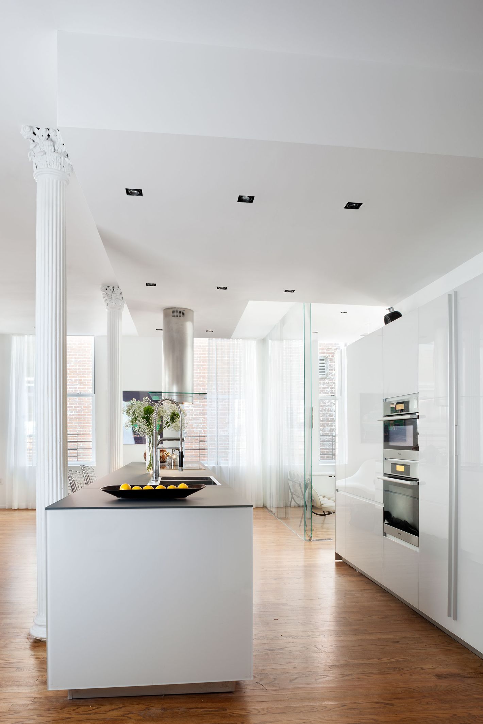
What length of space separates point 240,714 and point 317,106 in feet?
8.92

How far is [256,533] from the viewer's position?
6789mm

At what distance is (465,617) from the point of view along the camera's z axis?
3.11m

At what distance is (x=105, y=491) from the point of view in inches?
119

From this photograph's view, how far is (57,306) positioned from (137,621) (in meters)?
1.82

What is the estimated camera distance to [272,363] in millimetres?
8508

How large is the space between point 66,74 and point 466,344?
2518 millimetres

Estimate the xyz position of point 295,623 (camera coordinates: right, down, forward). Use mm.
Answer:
(352, 1718, 3566)

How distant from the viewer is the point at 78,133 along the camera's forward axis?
7.57ft

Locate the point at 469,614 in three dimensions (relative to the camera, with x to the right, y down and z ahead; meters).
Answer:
(1.29, 1.43, 3.06)

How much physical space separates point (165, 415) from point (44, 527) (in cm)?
197

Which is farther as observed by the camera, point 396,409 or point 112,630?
point 396,409

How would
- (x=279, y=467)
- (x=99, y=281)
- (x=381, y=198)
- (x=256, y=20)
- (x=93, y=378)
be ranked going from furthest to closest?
(x=93, y=378) → (x=279, y=467) → (x=99, y=281) → (x=381, y=198) → (x=256, y=20)

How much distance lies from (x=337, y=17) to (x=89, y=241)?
10.6 ft

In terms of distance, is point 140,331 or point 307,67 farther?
point 140,331

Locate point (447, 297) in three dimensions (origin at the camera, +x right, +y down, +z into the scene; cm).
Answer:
(128, -40, 338)

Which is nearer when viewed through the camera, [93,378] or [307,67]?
[307,67]

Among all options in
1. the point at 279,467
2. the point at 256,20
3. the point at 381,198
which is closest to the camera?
the point at 256,20

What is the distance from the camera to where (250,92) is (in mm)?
2385

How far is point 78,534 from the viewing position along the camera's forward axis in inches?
103

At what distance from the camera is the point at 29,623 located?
11.7 feet

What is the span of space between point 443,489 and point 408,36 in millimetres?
2485

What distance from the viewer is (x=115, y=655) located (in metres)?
2.54
